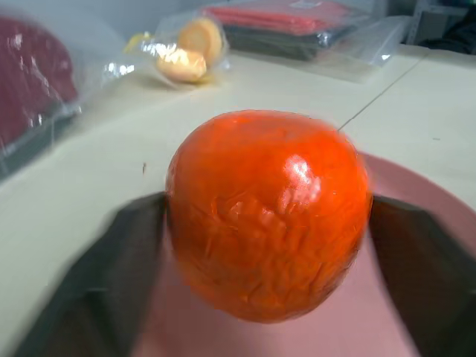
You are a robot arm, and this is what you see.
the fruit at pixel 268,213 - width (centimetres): 6
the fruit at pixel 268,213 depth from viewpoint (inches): 3
